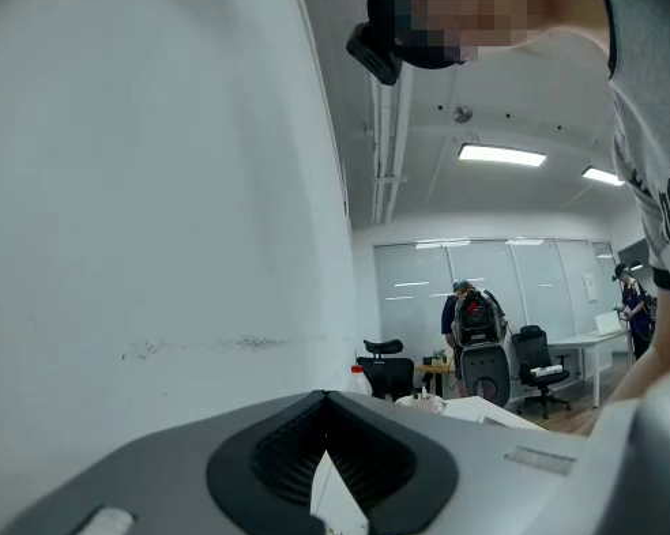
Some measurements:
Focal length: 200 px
From where the picture was taken, point x=322, y=131 is about 0.76 metres away.
In the comparison between point x=308, y=153 and point x=436, y=266, the closer to the camera is point x=308, y=153.
In this image, the depth of point x=396, y=297 is roughly 2.63 metres.
The distance from the camera to point x=364, y=128 is 2.28 metres.
